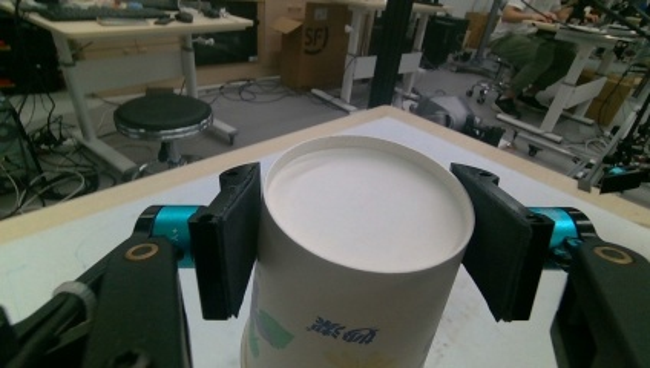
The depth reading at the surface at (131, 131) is 1.1m.
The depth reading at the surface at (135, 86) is 2.2m.
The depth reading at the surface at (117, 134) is 1.8m.
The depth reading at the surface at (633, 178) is 0.4m.
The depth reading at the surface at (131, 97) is 2.2m.
